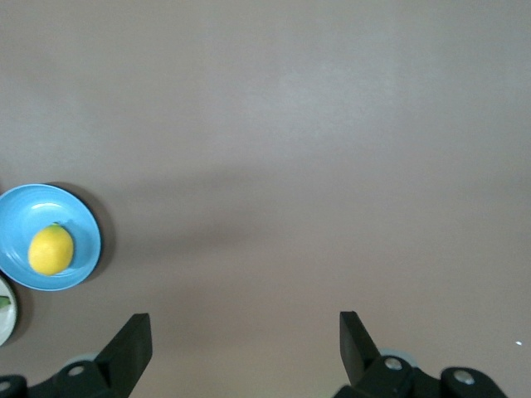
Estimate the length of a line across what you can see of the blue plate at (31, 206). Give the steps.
True size: about 19.4 cm
Edges: (50, 186), (50, 290)
Apparent size = 290 - 186 = 104 px
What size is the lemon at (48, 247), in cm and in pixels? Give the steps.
True size: about 7.8 cm
Edges: (40, 230), (61, 271)
Apparent size = sqrt((61 - 40)^2 + (271 - 230)^2) = 46 px
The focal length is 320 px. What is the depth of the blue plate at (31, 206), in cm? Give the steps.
Distance = focal length * true size / apparent size = 320 * 19.4 / 104 = 59.7 cm
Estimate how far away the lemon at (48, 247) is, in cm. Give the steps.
Distance = focal length * true size / apparent size = 320 * 7.8 / 46 = 54.3 cm
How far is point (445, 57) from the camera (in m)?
0.534
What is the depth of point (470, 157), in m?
0.565
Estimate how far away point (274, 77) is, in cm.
53.9
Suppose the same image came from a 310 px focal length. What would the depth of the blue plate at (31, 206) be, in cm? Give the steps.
Distance = focal length * true size / apparent size = 310 * 19.4 / 104 = 57.8 cm
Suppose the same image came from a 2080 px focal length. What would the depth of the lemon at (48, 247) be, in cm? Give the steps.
Distance = focal length * true size / apparent size = 2080 * 7.8 / 46 = 352.7 cm
